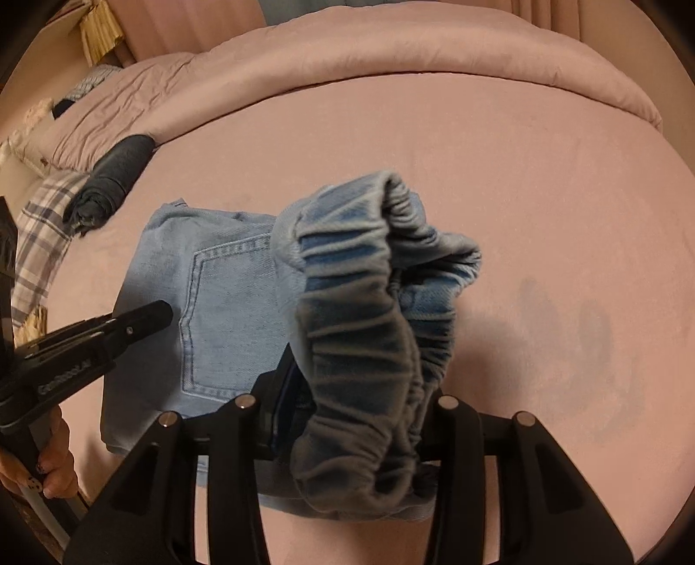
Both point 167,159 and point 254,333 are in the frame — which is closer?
point 254,333

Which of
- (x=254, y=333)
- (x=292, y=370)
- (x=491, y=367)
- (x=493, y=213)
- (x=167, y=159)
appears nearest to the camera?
(x=292, y=370)

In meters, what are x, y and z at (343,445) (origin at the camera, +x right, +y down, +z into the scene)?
(-0.002, 0.046, 0.067)

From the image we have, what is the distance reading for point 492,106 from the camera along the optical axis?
23.0 cm

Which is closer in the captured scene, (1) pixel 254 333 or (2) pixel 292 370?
(2) pixel 292 370

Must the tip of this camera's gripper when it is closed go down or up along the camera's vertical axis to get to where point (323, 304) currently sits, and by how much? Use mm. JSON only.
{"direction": "up", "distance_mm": 31}

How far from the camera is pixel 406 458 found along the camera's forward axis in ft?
0.231

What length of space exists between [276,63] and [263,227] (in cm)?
36.5

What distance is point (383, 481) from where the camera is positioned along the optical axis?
0.068 metres

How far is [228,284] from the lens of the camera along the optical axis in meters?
0.150

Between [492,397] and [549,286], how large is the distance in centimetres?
7.6

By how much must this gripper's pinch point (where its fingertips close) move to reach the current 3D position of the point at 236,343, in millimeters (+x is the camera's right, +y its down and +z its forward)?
(-65, -3, 11)

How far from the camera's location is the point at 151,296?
14.4 centimetres

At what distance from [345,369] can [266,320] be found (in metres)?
0.081

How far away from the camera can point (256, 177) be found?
23.9 centimetres

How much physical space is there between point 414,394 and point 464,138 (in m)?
0.231

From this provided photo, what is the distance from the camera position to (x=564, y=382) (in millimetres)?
101

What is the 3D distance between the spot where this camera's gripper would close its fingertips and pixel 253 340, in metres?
0.055

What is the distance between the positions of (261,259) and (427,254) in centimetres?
9.8

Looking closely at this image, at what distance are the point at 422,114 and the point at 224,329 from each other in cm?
27.6

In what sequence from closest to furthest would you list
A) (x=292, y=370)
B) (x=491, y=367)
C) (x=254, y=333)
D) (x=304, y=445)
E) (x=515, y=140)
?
1. (x=304, y=445)
2. (x=292, y=370)
3. (x=491, y=367)
4. (x=254, y=333)
5. (x=515, y=140)

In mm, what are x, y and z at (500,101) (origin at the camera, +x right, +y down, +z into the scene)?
(190, -230, 234)

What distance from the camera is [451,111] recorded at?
0.235 metres

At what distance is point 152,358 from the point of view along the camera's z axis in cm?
13.5

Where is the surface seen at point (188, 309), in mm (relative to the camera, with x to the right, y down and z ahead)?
(-103, 15, 148)

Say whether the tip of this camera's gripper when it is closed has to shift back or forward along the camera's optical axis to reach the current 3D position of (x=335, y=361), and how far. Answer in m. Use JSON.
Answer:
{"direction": "back", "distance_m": 0.054}
